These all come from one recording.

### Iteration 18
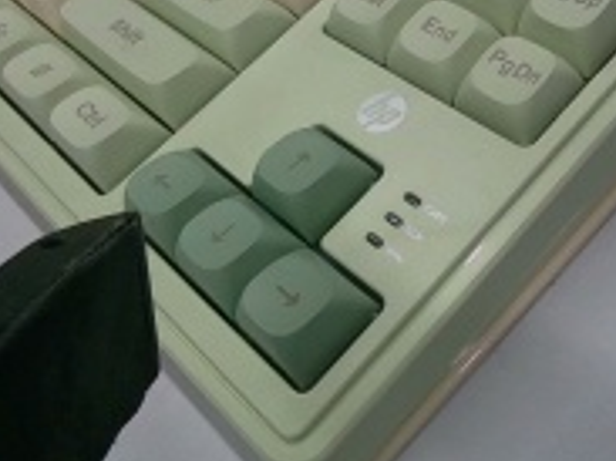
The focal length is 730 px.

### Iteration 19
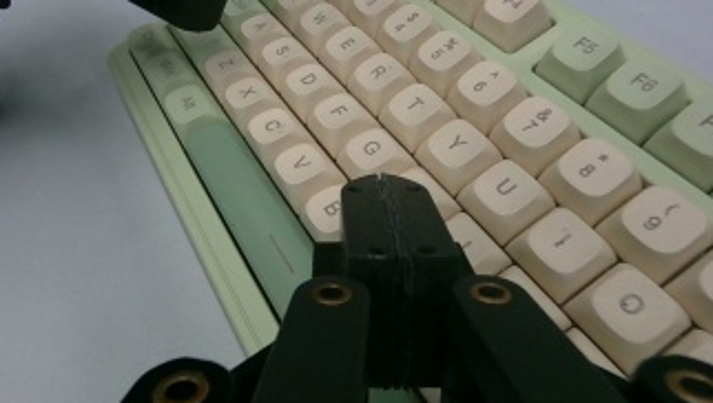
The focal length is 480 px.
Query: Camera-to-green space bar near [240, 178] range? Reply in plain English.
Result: Looking through the camera, the green space bar near [240, 178] is about 14.2cm away.
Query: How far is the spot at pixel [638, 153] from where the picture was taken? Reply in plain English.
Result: In this image, the depth of the spot at pixel [638, 153] is roughly 12.4cm.
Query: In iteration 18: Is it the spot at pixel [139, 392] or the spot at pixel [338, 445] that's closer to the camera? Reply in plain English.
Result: Of the two, the spot at pixel [139, 392] and the spot at pixel [338, 445], the one nearest the camera is the spot at pixel [139, 392].
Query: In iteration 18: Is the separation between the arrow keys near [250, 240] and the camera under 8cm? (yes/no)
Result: No.
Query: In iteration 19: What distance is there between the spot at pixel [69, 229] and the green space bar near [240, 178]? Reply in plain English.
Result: Measured point to point, the spot at pixel [69, 229] and the green space bar near [240, 178] are 8.4cm apart.
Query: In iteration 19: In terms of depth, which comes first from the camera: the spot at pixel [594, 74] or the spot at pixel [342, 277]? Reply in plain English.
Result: Looking at the spot at pixel [594, 74] and the spot at pixel [342, 277], what sits nearer the lens is the spot at pixel [342, 277].
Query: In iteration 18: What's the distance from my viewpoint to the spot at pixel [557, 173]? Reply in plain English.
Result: The camera's distance to the spot at pixel [557, 173] comes out to 12.3cm.
